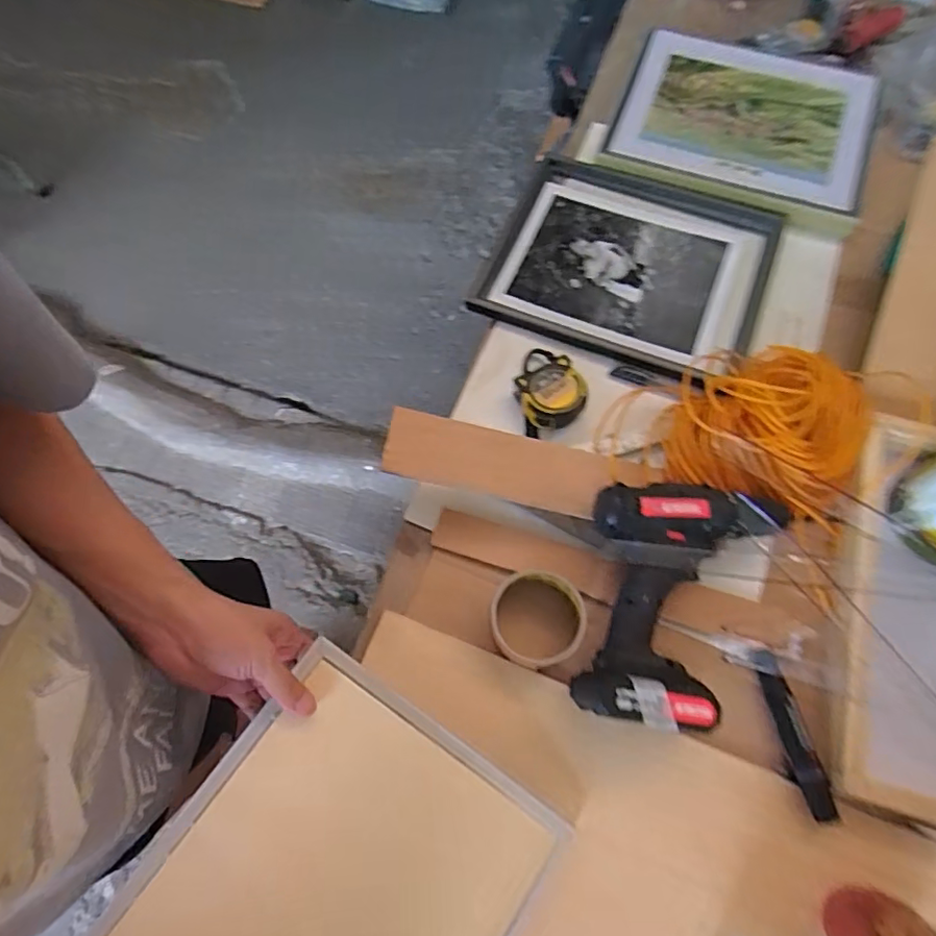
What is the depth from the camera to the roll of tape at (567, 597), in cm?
53.4
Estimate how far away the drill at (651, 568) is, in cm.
51.7
